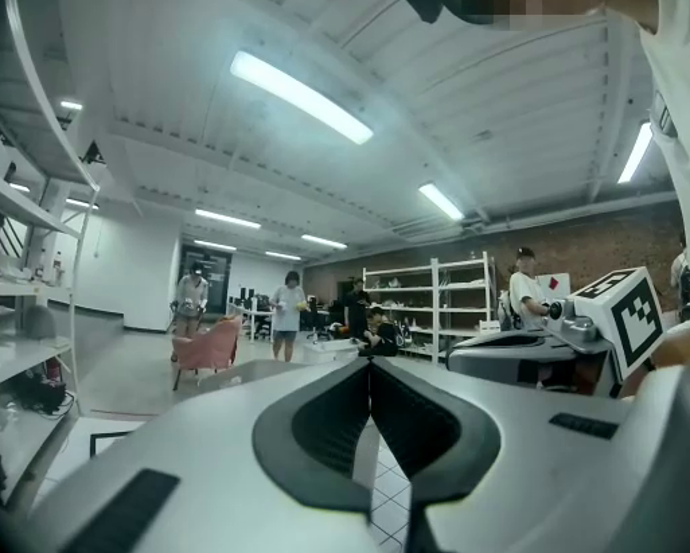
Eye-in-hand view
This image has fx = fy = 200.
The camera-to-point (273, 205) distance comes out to 3.87 m.
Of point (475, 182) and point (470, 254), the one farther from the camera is point (470, 254).
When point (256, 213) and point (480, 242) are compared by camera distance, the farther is point (256, 213).
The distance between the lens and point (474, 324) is 3.56 m.
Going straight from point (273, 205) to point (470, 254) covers 4.14 m.
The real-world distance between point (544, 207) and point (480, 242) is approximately 1.44 m.
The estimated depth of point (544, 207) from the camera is 2.61 m.
